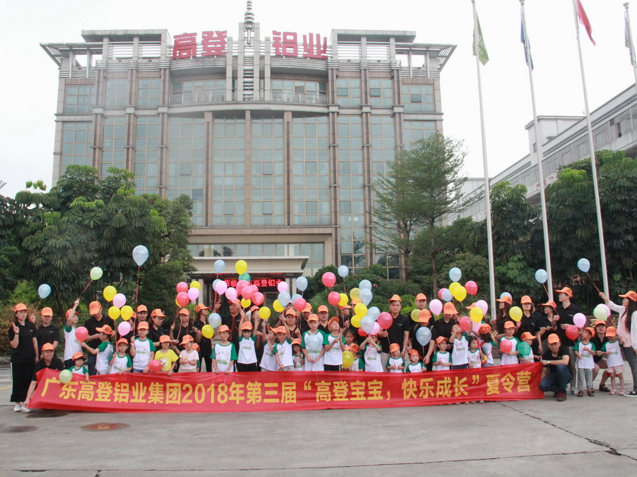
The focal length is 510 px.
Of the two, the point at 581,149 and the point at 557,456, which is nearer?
the point at 557,456

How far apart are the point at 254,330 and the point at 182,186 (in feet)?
106

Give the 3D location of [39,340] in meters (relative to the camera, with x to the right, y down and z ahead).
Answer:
(-4.34, 1.59, 8.01)

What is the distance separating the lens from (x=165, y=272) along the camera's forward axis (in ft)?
84.1

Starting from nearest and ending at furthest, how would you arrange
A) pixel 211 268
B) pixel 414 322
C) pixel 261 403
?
pixel 261 403 < pixel 414 322 < pixel 211 268

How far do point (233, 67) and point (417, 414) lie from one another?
38.6 meters

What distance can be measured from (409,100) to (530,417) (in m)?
37.2

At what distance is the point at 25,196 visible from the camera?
17.0 m

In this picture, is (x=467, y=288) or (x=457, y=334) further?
(x=467, y=288)

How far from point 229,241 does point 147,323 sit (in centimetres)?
3010

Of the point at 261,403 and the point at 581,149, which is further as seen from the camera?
the point at 581,149

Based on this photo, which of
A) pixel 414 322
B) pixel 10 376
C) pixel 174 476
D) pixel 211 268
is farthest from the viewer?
pixel 211 268

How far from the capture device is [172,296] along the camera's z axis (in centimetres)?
2589

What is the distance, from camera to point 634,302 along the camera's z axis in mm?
8443

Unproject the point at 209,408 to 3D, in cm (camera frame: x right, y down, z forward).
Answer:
(-162, 251, 760)

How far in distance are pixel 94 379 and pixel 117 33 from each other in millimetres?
39922

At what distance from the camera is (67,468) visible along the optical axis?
15.6ft

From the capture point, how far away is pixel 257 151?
4031 centimetres

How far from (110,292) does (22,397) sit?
2320mm

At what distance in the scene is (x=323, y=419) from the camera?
692 centimetres

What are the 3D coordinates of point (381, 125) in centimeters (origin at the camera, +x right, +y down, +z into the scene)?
(497, -897, 4062)

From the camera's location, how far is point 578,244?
782 inches

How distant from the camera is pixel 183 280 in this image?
2911 centimetres
